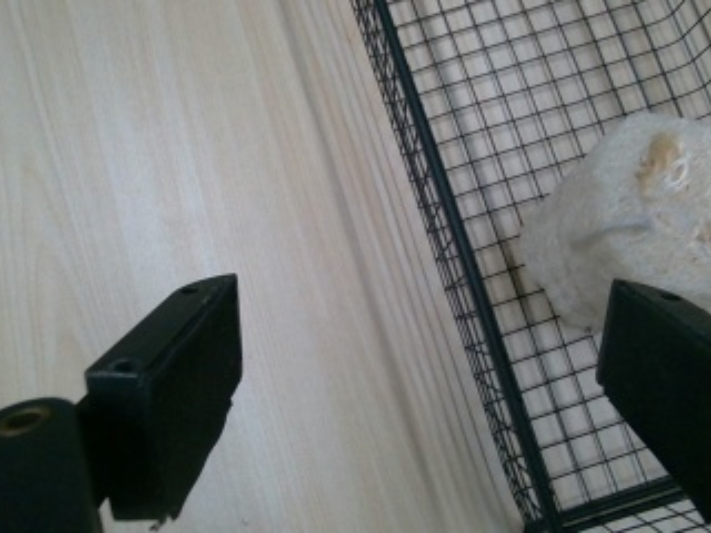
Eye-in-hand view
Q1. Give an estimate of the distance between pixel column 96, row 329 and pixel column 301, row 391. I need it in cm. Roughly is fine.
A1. About 10 cm.

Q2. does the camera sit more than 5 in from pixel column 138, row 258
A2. Yep.

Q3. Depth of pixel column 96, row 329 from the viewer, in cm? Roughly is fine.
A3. Depth: 22 cm.

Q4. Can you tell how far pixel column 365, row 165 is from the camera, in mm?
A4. I'd estimate 227 mm.

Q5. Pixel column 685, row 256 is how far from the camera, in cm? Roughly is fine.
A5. About 13 cm.

